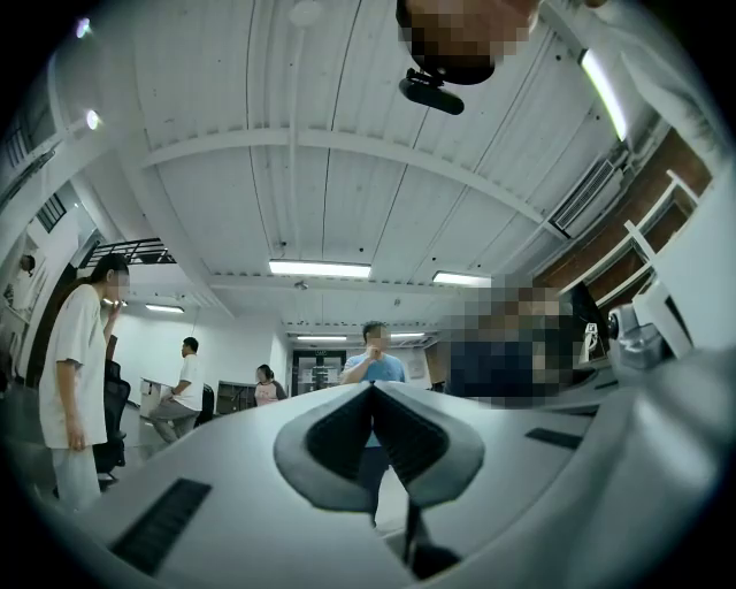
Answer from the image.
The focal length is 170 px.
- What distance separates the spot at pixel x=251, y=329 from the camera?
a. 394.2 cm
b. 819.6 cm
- a.
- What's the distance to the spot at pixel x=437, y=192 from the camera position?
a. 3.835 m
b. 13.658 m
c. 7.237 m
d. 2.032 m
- d.
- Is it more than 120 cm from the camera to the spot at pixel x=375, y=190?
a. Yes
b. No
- a.
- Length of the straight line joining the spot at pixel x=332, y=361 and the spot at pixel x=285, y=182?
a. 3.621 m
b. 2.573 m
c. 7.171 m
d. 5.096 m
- d.
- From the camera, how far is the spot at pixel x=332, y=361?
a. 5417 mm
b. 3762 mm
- a.
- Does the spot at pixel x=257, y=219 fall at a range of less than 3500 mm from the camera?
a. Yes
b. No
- a.
